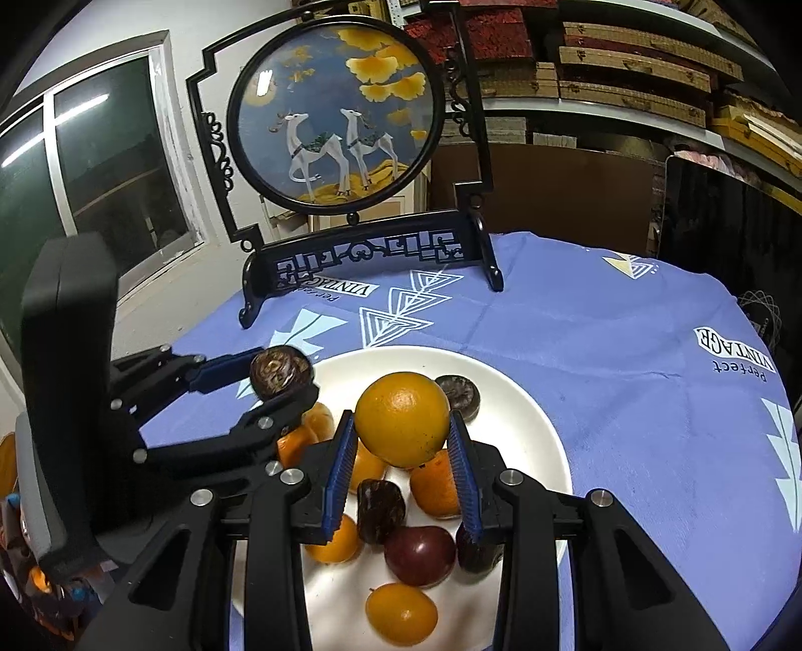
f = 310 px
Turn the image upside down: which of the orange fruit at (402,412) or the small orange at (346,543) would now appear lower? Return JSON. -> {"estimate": "the orange fruit"}
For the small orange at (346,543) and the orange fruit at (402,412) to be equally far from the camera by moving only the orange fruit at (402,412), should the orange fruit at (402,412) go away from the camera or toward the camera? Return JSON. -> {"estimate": "away from the camera"}
